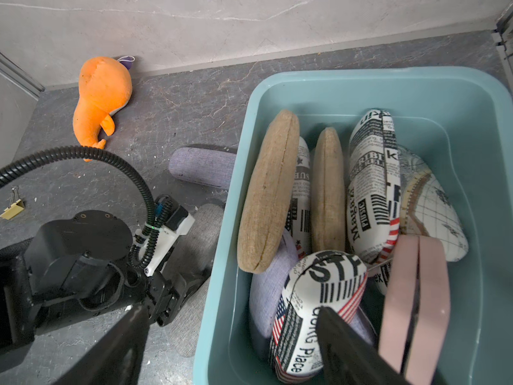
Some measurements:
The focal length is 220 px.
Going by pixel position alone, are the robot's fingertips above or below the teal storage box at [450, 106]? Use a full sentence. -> In the photo, the robot's fingertips are below the teal storage box at [450, 106].
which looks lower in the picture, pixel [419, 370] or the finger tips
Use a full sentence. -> In the picture, pixel [419, 370] appears lower than the finger tips.
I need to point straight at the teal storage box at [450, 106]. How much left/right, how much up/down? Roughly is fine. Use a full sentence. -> To aim the arm at the teal storage box, jog it 21 cm right and 6 cm up.
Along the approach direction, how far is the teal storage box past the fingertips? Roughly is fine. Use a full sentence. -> Along the gripper's pointing direction, the teal storage box lies ahead of the fingertips by 17 cm.
